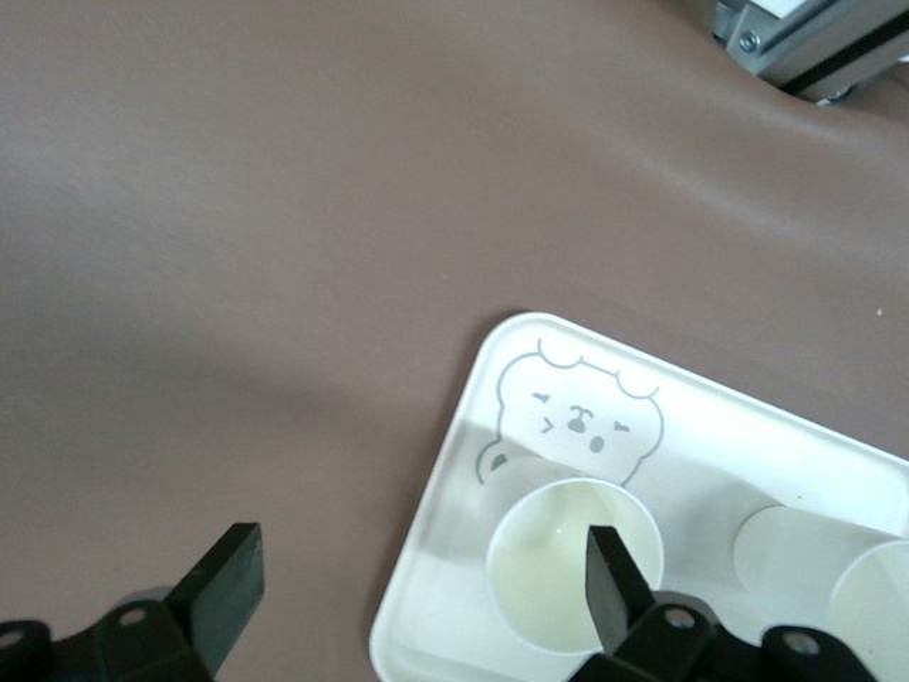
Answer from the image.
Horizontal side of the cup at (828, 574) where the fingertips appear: left
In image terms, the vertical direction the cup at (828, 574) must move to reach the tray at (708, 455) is up.
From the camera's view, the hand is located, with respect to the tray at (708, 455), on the left.
